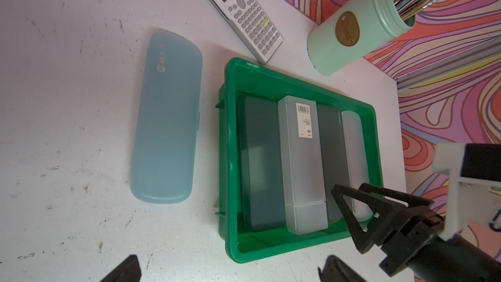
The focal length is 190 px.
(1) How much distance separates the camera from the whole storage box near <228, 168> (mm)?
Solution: around 233 millimeters
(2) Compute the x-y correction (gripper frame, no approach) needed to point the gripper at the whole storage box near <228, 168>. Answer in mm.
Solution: left: 2 millimeters, down: 27 millimeters
